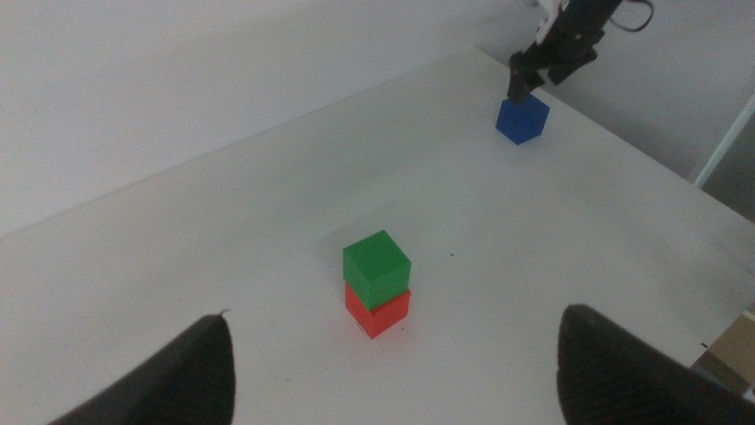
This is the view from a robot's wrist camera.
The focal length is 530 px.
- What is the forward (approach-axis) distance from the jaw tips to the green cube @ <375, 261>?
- 36.7 centimetres
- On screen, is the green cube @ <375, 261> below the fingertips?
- no
